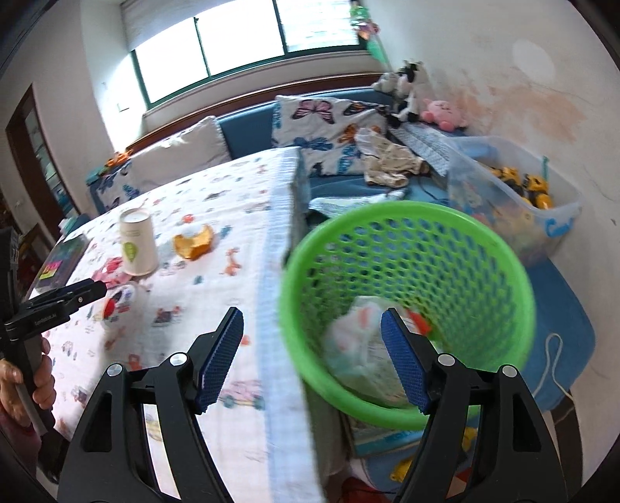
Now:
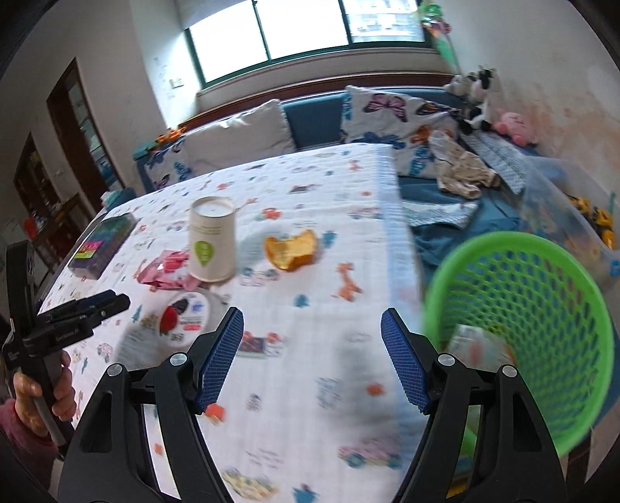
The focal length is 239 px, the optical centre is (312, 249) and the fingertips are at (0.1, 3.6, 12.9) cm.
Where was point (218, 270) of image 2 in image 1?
[143, 265]
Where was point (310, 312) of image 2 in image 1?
[202, 287]
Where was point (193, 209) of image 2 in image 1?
[121, 218]
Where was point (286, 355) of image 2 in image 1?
[184, 321]
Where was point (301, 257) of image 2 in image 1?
[199, 247]
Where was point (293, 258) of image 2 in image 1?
[193, 248]
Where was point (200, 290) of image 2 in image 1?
[131, 282]
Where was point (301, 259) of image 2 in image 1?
[200, 249]
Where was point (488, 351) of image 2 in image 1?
[376, 316]
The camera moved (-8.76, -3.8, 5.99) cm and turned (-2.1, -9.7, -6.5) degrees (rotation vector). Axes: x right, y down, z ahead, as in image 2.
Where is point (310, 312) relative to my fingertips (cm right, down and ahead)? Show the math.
Match in image 1: (202, 287)
Lens distortion: too large to triangulate
Depth by eye ≈ 22.8 cm
Right of the camera ≈ -0.1 cm
Down from the camera ≈ 6.2 cm
Offset = (right, down, depth) - fingertips = (-0.1, 6.2, 22.8) - (0.1, 3.6, 12.9) = (-0.2, 2.6, 9.9) cm
Between the fingers? no
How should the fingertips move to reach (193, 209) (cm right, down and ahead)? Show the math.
Match in image 1: (121, 218)
Lens distortion: too large to triangulate
Depth by eye ≈ 23.9 cm
Right of the camera ≈ -13.2 cm
Down from the camera ≈ -4.5 cm
Offset = (right, down, depth) - fingertips = (-13.2, -4.5, 23.9) - (0.1, 3.6, 12.9) = (-13.3, -8.1, 11.0) cm
Between the fingers? no
